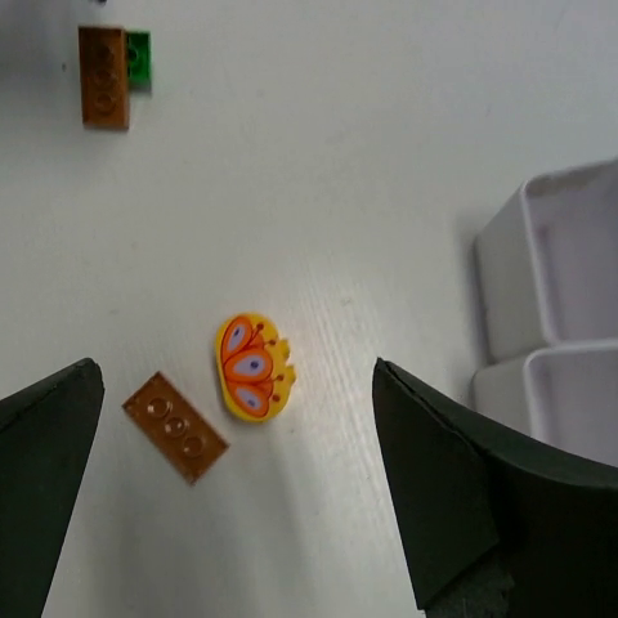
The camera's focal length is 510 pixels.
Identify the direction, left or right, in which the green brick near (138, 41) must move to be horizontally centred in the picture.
right

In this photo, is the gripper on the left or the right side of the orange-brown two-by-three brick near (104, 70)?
right

